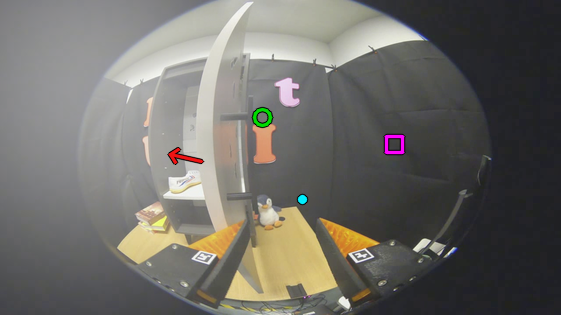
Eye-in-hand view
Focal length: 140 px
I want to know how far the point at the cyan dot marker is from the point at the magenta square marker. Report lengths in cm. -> 80.9 cm
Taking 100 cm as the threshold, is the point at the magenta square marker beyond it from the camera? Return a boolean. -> false
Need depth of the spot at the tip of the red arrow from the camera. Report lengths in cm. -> 50.2 cm
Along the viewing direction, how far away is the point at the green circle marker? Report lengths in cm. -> 95.2 cm
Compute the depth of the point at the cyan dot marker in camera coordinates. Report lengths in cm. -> 109.8 cm
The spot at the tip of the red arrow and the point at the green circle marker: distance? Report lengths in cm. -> 65.9 cm
